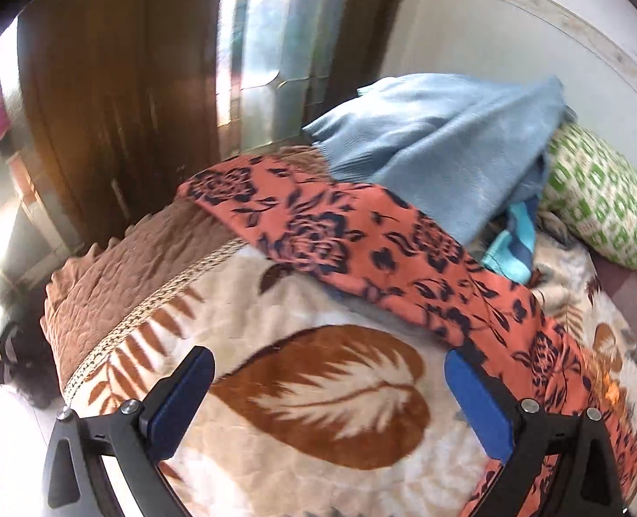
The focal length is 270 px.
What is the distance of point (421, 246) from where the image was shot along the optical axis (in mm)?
252

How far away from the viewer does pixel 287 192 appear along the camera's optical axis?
0.961 feet

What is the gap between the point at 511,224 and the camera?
0.306 metres

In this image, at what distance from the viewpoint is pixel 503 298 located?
0.252 metres

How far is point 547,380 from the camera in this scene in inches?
7.73

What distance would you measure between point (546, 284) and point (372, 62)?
2.866ft

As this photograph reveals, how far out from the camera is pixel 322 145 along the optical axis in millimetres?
387

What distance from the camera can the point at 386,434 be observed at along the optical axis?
0.162 meters

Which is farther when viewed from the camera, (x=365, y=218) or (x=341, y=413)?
(x=365, y=218)

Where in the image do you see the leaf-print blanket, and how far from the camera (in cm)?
(321, 390), 17.9 cm

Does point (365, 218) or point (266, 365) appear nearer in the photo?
point (266, 365)

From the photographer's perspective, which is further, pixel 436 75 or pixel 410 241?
pixel 436 75

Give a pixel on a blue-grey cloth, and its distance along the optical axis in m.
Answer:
(439, 144), 0.301 m

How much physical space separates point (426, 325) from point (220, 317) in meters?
0.167

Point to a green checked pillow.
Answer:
(610, 205)

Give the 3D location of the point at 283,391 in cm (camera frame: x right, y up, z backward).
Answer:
(-2.6, -9.6, -17.7)

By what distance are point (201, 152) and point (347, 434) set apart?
0.647 metres

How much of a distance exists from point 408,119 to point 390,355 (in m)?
0.319

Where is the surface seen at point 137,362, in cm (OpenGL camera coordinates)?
(-14.8, -8.2, -17.2)

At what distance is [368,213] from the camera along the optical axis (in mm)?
245
